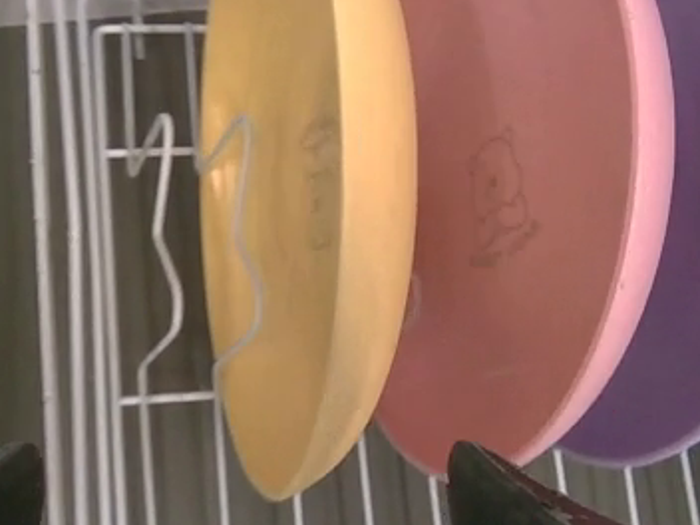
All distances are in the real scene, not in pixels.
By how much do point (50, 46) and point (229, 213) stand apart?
0.422 ft

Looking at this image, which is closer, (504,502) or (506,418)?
(504,502)

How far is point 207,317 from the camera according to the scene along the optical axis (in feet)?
1.113

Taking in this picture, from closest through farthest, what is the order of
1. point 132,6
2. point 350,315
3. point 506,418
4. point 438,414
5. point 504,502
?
point 504,502
point 350,315
point 506,418
point 438,414
point 132,6

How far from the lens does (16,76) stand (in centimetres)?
34.9

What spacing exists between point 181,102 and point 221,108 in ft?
0.214

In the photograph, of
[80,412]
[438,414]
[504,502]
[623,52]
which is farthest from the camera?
[80,412]

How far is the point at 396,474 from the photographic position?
13.44 inches

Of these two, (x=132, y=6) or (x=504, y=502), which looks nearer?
(x=504, y=502)

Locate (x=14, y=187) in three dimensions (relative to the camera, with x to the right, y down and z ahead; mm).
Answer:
(-148, -33, 336)

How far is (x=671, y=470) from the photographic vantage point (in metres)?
0.371

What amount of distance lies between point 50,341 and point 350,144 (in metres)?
0.204

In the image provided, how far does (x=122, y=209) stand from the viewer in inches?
13.53

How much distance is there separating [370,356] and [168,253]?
18.4 cm

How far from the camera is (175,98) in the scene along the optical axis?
36.2cm

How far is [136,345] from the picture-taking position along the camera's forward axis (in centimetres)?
33.0

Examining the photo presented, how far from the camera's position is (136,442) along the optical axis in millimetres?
320

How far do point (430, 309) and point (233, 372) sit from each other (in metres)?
0.081

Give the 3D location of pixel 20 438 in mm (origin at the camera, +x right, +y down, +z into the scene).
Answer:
(-138, 73, 309)

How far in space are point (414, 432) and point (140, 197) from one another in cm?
16.5

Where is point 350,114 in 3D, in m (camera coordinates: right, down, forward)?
(0.000, -0.031, 0.170)

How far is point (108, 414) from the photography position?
1.048ft

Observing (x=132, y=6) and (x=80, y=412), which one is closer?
(x=80, y=412)
